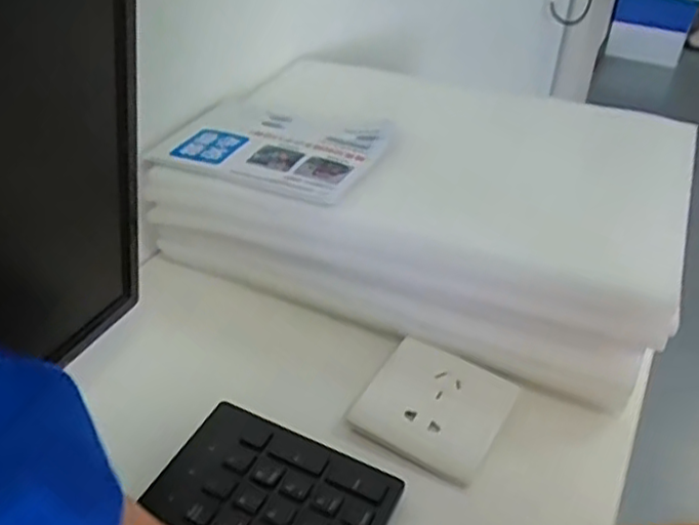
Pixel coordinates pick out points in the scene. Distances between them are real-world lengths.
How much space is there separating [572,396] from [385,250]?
0.157 metres

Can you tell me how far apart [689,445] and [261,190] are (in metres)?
1.333

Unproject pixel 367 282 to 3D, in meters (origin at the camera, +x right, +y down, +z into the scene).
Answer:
(0.013, 0.014, 0.496)

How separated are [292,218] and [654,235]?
1.452 ft

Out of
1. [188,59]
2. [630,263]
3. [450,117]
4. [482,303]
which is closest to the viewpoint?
[482,303]

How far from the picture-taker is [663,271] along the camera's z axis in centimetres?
79.4

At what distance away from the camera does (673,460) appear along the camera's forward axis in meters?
1.499

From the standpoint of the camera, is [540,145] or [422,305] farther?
[540,145]

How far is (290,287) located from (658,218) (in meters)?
0.409

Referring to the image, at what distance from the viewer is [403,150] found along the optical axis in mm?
774

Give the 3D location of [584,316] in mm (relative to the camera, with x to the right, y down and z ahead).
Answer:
(146, 33, 434)

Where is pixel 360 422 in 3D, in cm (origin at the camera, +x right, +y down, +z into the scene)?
(0.7, 10.2, 44.4)

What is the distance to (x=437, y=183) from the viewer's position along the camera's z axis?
0.810 meters

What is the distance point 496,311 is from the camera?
458mm

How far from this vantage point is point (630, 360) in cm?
43.8

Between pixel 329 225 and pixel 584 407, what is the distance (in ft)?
0.692

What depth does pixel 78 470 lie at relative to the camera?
0.222m

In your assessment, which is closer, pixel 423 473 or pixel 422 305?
pixel 423 473

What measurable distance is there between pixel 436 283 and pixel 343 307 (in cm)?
8.1

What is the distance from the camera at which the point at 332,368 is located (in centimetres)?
55.5

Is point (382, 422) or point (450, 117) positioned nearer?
point (382, 422)

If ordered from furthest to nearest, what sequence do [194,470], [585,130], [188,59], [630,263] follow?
[188,59]
[630,263]
[585,130]
[194,470]

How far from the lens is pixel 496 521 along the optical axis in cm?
41.4
